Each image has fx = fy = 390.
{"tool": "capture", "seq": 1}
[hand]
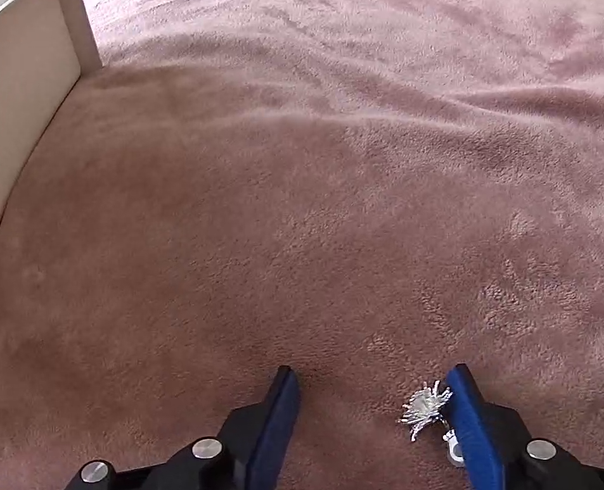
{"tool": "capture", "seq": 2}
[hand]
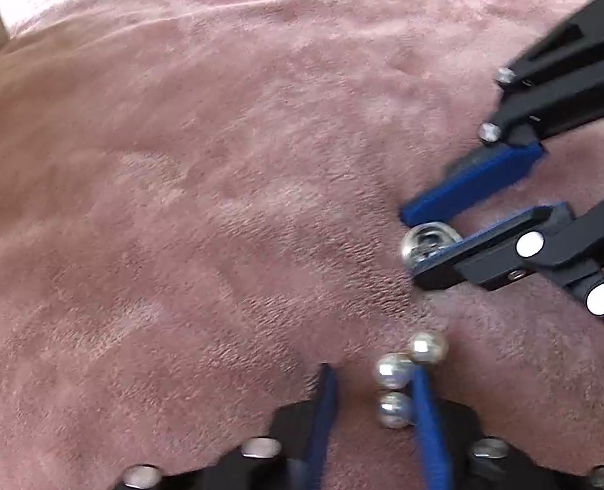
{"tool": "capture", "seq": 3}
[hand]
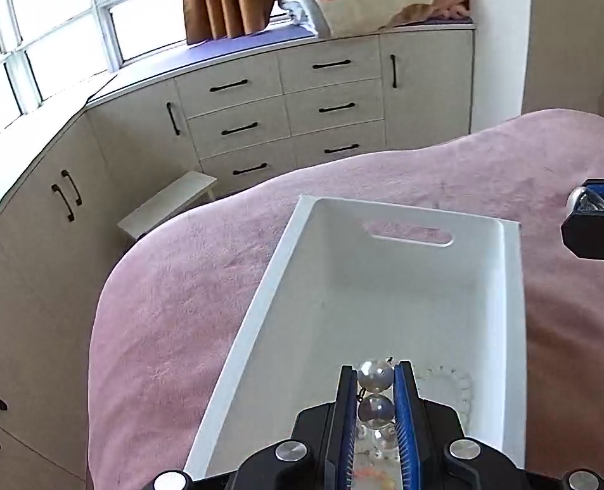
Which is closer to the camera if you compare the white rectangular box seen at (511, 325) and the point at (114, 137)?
The white rectangular box seen at (511, 325).

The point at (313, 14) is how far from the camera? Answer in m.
1.104 metres.

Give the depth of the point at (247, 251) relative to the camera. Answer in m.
0.424 metres.

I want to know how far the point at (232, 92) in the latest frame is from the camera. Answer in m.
1.271 metres.

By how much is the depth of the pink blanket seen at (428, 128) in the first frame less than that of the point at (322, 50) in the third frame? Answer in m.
1.047 metres.

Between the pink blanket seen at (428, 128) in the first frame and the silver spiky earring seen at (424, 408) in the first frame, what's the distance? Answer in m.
0.122 metres.

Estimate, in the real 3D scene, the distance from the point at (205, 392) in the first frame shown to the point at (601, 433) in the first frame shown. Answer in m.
0.131 metres.

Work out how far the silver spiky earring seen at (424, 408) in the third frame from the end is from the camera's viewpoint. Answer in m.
0.103 metres.

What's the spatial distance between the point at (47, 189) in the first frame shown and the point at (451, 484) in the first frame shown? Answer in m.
0.222 metres.

